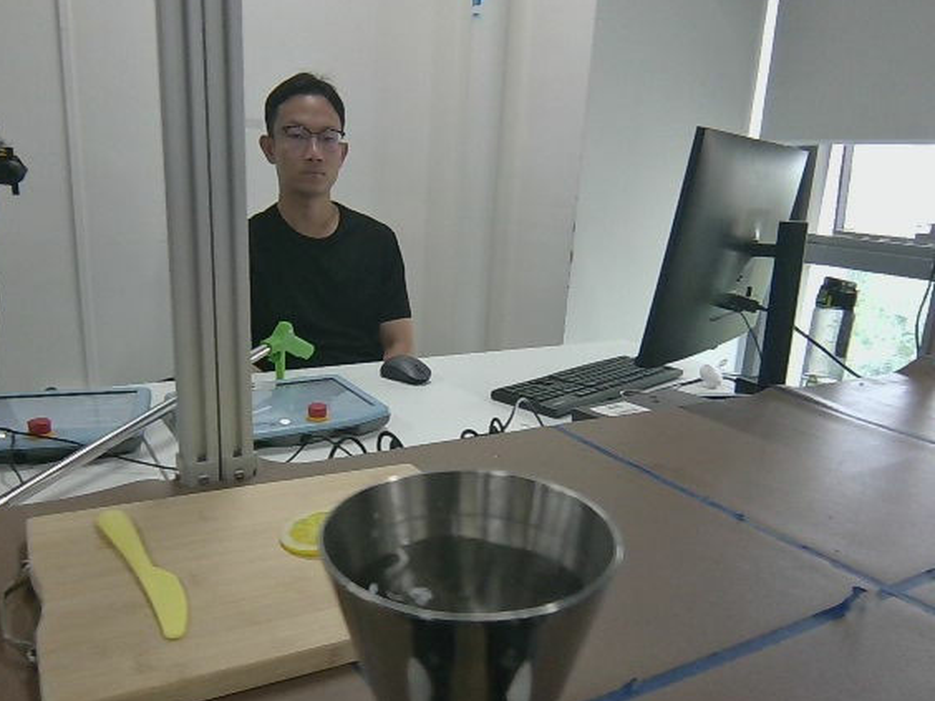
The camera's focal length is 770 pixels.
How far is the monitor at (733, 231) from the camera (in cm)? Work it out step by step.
Actual size ≈ 31.9 cm
Opposite edges: (714, 347), (750, 138)
Size in the image = √((750 − 714)² + (347 − 138)²) = 212 px
Distance = focal length × actual size / size in the image = 770 × 31.9 / 212 = 115.9 cm
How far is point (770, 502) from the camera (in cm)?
72.1
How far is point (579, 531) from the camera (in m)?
0.135
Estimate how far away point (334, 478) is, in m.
0.683
